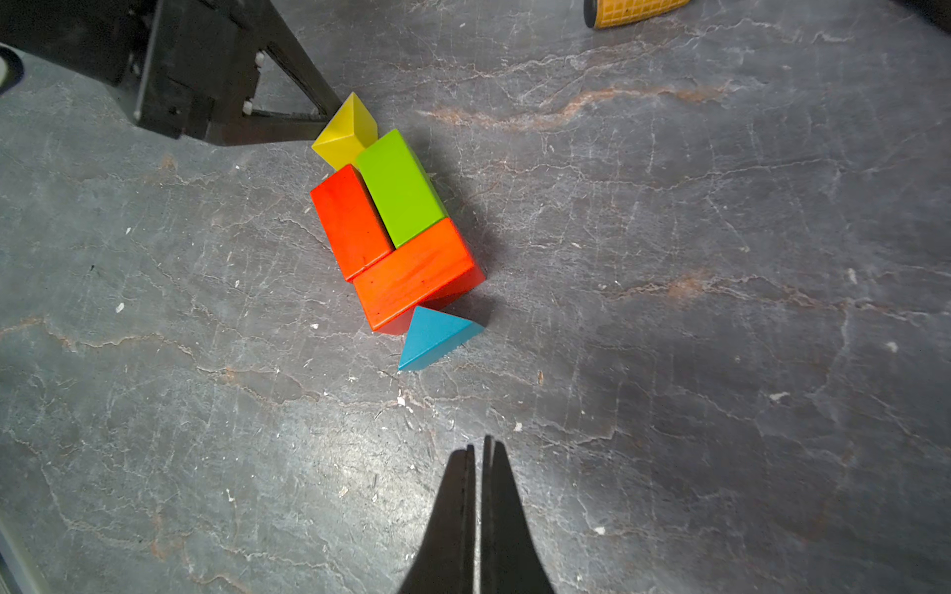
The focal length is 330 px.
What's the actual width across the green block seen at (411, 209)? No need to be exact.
It's about 3 cm across.
